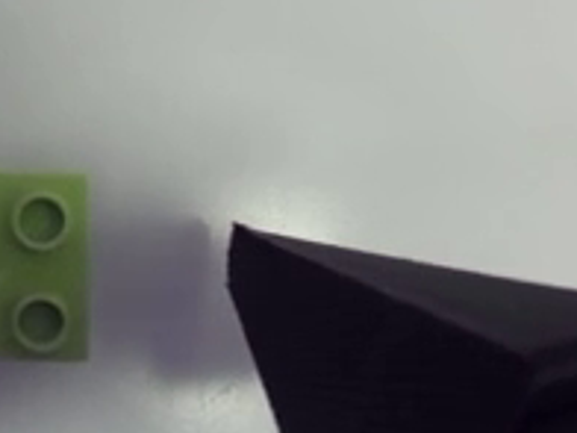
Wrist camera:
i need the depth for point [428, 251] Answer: Around 14.5 centimetres.
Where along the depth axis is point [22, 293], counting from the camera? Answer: Around 9.9 centimetres.
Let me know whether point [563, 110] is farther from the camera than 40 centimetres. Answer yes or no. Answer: No.
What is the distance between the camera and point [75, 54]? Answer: Around 11.7 centimetres.
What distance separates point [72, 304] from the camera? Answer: Around 10.2 centimetres.
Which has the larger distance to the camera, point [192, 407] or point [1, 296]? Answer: Point [192, 407].
